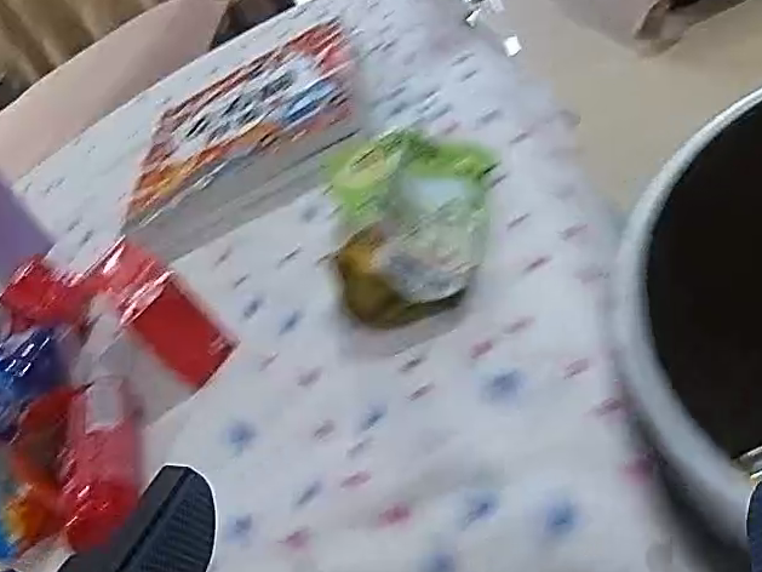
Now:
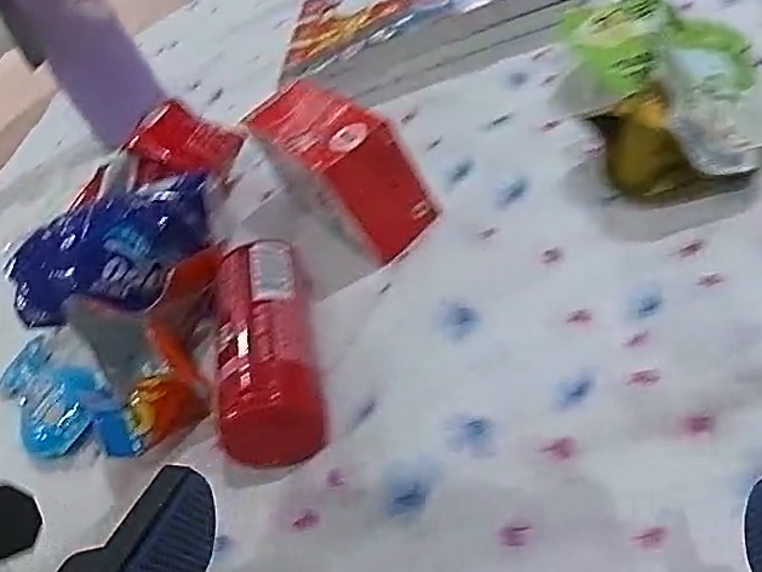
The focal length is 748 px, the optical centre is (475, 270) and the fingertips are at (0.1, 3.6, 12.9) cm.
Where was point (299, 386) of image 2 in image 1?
[121, 498]
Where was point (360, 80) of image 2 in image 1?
[186, 225]
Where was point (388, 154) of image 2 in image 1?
[180, 305]
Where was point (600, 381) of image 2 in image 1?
[327, 483]
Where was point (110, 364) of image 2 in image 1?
out of view
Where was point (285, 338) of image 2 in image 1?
[111, 461]
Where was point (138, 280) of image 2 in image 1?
[13, 416]
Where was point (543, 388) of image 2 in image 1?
[289, 490]
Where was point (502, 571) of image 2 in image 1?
out of view
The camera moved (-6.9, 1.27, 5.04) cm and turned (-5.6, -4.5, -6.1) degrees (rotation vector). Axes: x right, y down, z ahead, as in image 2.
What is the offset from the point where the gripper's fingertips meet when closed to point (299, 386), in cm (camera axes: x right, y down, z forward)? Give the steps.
In image 1: (121, 498)
Lens distortion: too large to triangulate
Depth by eye ≈ 21.6 cm
Right of the camera = (x − centre x) × depth / focal length = (299 − 475) × 21.6 / 748 = -5.1 cm
Down from the camera = (y − centre y) × depth / focal length = (386 − 270) × 21.6 / 748 = 3.3 cm
Offset = (right, down, depth) − fingertips = (-5.1, 3.3, 21.6) − (0.1, 3.6, 12.9) = (-5.2, -0.3, 8.7) cm
If I closed now, would that point be between the fingertips? no
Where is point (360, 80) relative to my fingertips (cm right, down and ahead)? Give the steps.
In image 1: (186, 225)
Lens distortion: too large to triangulate
Depth by eye ≈ 35.4 cm
Right of the camera ≈ -5.6 cm
Down from the camera ≈ -9.3 cm
Offset = (right, down, depth) − fingertips = (-5.6, -9.3, 35.4) − (0.1, 3.6, 12.9) = (-5.7, -12.9, 22.5) cm
If I closed now, would that point be between the fingertips? no
